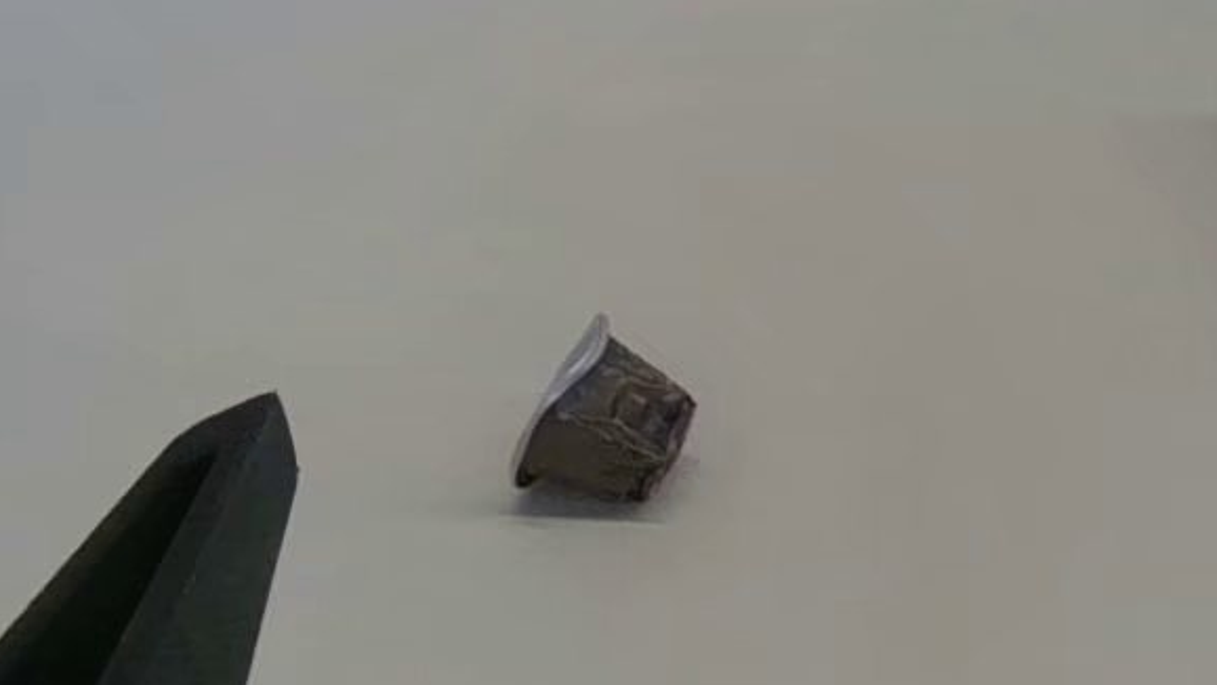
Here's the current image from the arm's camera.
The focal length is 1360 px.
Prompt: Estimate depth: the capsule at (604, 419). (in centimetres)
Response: 25.2

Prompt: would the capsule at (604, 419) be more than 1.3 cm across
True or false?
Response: True

